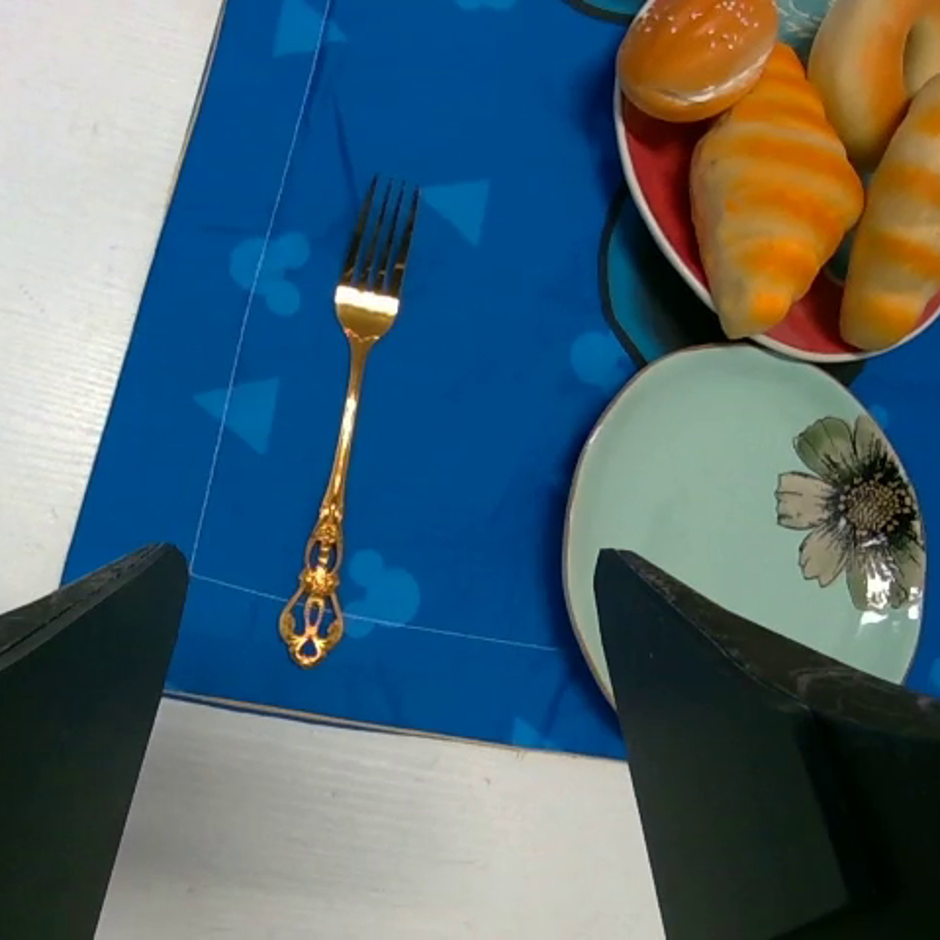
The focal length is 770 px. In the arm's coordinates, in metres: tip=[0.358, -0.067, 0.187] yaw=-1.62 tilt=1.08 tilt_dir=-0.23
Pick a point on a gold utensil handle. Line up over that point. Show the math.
Gold utensil handle: pixel (308, 635)
Where the gripper would land: (271, 586)
Gap right in the picture ~ 0.016 m
Gap up in the picture ~ -0.019 m
Picture right, in the arm's axes = (cos(yaw), sin(yaw)) = (cos(-1.62), sin(-1.62)) = (-0.049, -0.999)
Picture up, in the arm's axes = (-sin(yaw), cos(yaw)) = (0.999, -0.049)
Move = gap right * picture right + gap up * picture up = 0.016 * (-0.049, -0.999) + (-0.019) * (0.999, -0.049) = (-0.020, -0.015) m
New position = tip + move = (0.358, -0.067) + (-0.020, -0.015) = (0.338, -0.082) m
Distance to move = sqrt((-0.020)**2 + (-0.015)**2) = 0.025 m
Lined up already (within 0.02 m)? 0.025 >= 0.02, so no
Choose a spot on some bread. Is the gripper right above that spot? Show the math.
Bread: pixel (774, 185)
Where the gripper would land: (271, 586)
Gap right in the picture ~ 0.201 m
Gap up in the picture ~ 0.171 m
Picture right, in the arm's axes = (cos(yaw), sin(yaw)) = (cos(-1.62), sin(-1.62)) = (-0.049, -0.999)
Picture up, in the arm's axes = (-sin(yaw), cos(yaw)) = (0.999, -0.049)
Move = gap right * picture right + gap up * picture up = 0.201 * (-0.049, -0.999) + 0.171 * (0.999, -0.049) = (0.161, -0.209) m
New position = tip + move = (0.358, -0.067) + (0.161, -0.209) = (0.519, -0.276) m
Distance to move = sqrt(0.161**2 + (-0.209)**2) = 0.264 m
Lined up (within 0.02 m)? 0.264 >= 0.02, so no
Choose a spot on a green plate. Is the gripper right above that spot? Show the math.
Green plate: pixel (735, 469)
Where the gripper would land: (271, 586)
Gap right in the picture ~ 0.217 m
Gap up in the picture ~ 0.057 m
Picture right, in the arm's axes = (cos(yaw), sin(yaw)) = (cos(-1.62), sin(-1.62)) = (-0.049, -0.999)
Picture up, in the arm's axes = (-sin(yaw), cos(yaw)) = (0.999, -0.049)
Move = gap right * picture right + gap up * picture up = 0.217 * (-0.049, -0.999) + 0.057 * (0.999, -0.049) = (0.046, -0.220) m
New position = tip + move = (0.358, -0.067) + (0.046, -0.220) = (0.404, -0.287) m
Distance to move = sqrt(0.046**2 + (-0.220)**2) = 0.225 m
Lined up (within 0.02 m)? 0.225 >= 0.02, so no
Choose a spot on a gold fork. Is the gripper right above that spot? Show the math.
Gold fork: pixel (365, 298)
Where the gripper would land: (271, 586)
Gap right in the picture ~ 0.035 m
Gap up in the picture ~ 0.122 m
Picture right, in the arm's axes = (cos(yaw), sin(yaw)) = (cos(-1.62), sin(-1.62)) = (-0.049, -0.999)
Picture up, in the arm's axes = (-sin(yaw), cos(yaw)) = (0.999, -0.049)
Move = gap right * picture right + gap up * picture up = 0.035 * (-0.049, -0.999) + 0.122 * (0.999, -0.049) = (0.120, -0.041) m
New position = tip + move = (0.358, -0.067) + (0.120, -0.041) = (0.478, -0.108) m
Distance to move = sqrt(0.120**2 + (-0.041)**2) = 0.127 m
Lined up (within 0.02 m)? 0.127 >= 0.02, so no
